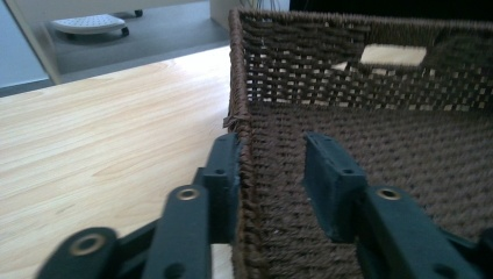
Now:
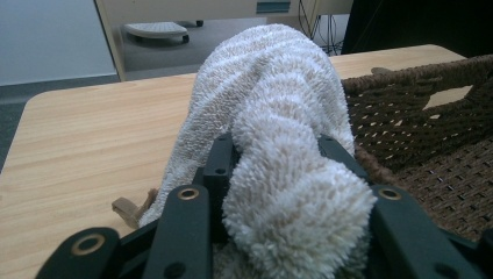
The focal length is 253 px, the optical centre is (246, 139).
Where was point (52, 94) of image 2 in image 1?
out of view
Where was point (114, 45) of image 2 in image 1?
[39, 47]
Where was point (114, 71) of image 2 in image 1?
[45, 75]
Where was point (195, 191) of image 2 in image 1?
on the gripper
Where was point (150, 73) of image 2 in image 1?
[89, 73]
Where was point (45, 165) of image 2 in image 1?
out of view
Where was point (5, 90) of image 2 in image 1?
out of view
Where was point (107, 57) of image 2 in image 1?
[33, 60]
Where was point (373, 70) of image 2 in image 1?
hidden
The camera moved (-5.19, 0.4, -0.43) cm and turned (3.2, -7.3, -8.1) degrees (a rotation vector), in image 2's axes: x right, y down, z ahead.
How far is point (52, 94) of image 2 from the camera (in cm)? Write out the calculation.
In image 1: out of view, so can't triangulate
Estimated depth ≈ 33.3 cm
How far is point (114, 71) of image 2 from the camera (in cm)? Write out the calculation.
In image 1: (45, 75)
Lens distortion: small
Without the rotation = (45, 75) rotated by (-3.2, 7.3, 8.1) degrees = (104, 72)
Parallax in x = 104 - 114 = -10 px
Pixels from centre = 104 - 246 = -142 px
Depth = (focal length * move right - pixels from centre * move ahead) / parallax = (253 * (-5.19) - (-142) * (-0.43)) / (-10) = (-1313.07 - 61.06) / (-10) = -1374.13 / (-10) = 137.4 cm
